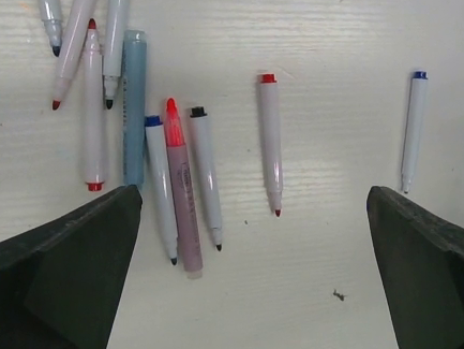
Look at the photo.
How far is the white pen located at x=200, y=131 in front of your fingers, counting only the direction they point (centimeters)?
7.6 centimeters
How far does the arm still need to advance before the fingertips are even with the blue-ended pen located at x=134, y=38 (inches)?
3.8 inches
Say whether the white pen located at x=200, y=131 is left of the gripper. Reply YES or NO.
YES
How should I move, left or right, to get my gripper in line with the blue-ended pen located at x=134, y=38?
Left
